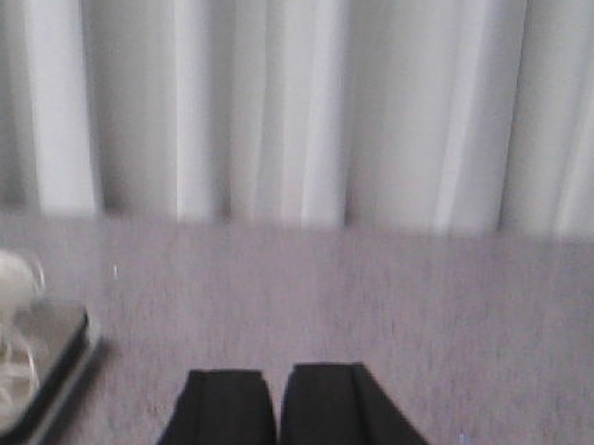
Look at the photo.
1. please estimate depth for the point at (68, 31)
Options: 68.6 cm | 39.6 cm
68.6 cm
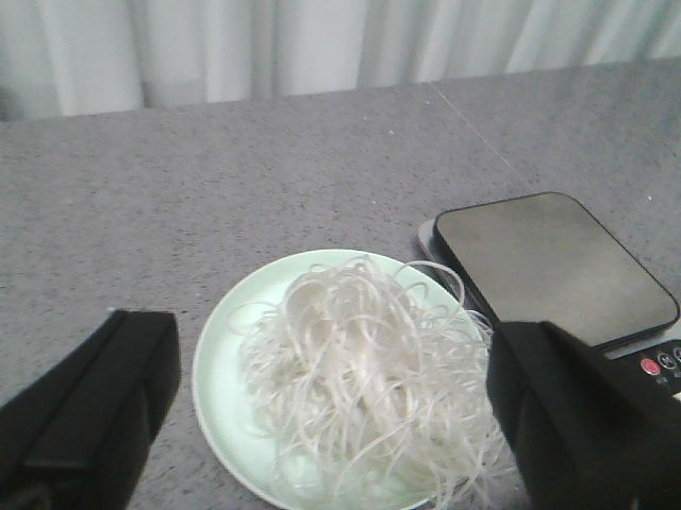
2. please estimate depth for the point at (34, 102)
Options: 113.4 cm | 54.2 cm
54.2 cm
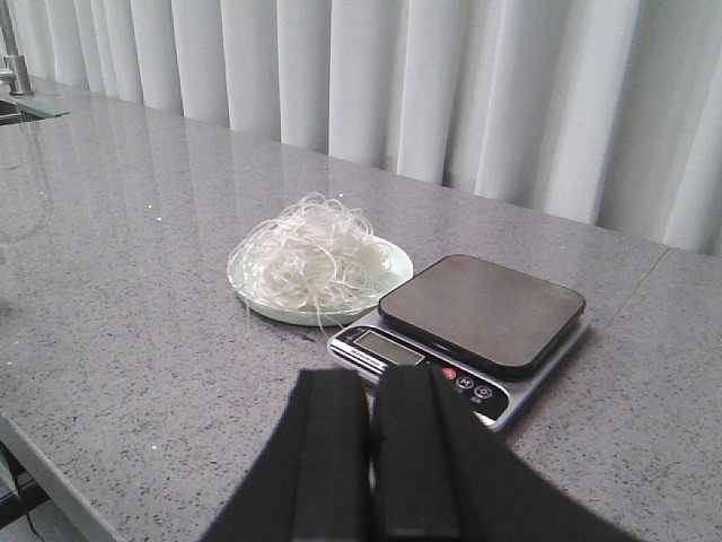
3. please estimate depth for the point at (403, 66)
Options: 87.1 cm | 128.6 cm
87.1 cm
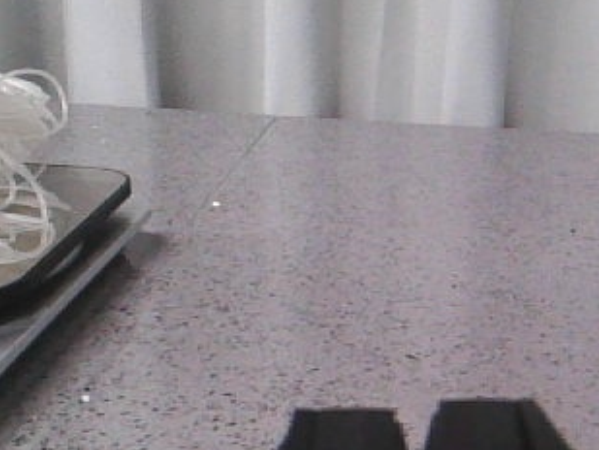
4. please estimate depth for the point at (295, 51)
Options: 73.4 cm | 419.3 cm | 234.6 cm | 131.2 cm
73.4 cm
